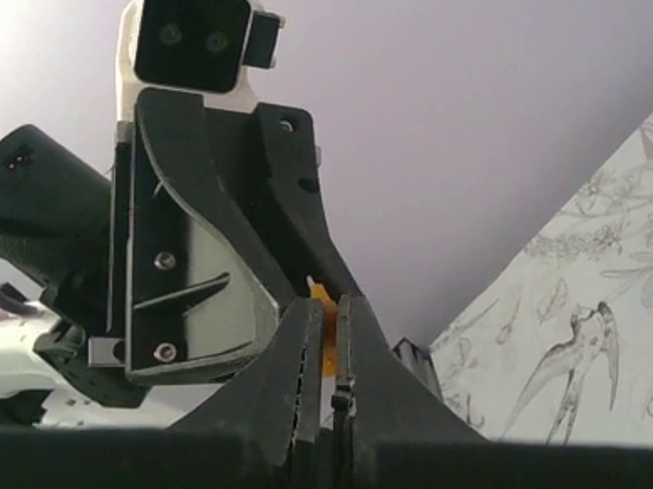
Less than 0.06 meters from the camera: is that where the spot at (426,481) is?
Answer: yep
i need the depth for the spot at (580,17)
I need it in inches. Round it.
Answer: 26 inches
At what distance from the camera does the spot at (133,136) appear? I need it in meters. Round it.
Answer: 0.23 meters
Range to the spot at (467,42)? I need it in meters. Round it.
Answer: 0.67 meters
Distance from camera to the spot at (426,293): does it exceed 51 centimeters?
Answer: yep
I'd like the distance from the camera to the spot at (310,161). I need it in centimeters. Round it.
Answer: 23 centimeters
